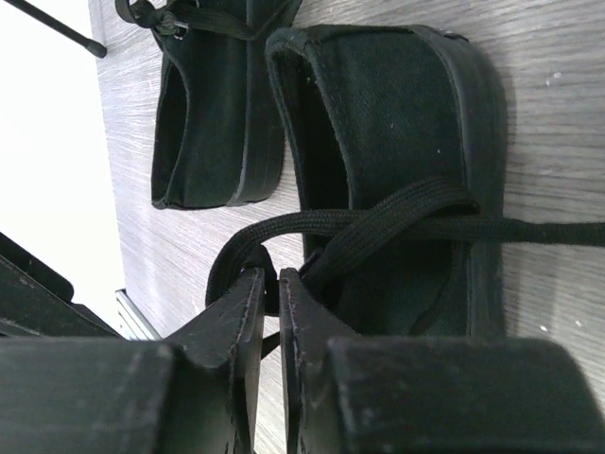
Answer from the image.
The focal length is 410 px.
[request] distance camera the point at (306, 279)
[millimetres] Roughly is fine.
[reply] Estimated at 126 mm.
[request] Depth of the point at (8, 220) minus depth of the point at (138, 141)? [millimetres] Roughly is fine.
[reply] That's about 137 mm.
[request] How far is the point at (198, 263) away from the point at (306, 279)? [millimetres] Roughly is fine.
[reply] roughly 302 mm
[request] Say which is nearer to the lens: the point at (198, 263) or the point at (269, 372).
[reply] The nearer one is the point at (269, 372).
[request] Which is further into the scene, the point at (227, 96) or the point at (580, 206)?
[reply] That's the point at (227, 96).
